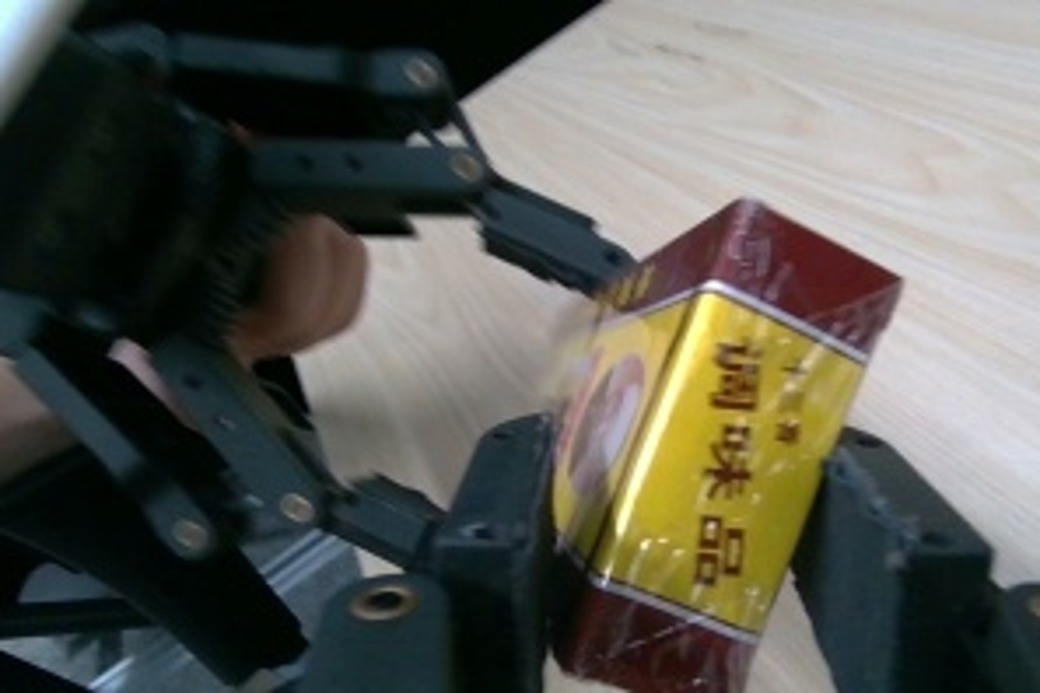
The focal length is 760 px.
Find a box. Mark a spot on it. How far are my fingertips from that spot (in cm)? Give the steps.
Where the fingertips would meet: at (661, 464), depth ≈ 11.2 cm
Box: at (744, 323), depth ≈ 8.6 cm
Ahead = object depth - fingertip depth = 8.6 - 11.2 = -2.6 cm
Right of the fingertips ≈ 0.7 cm
Down from the fingertips ≈ -1.7 cm
Total distance = √(ahead² + right² + down²) = √((-2.6)² + 0.7² + (-1.7)²) = 3.2 cm
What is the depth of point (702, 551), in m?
0.088
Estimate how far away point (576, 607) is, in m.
0.089
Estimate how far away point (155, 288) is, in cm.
15.2
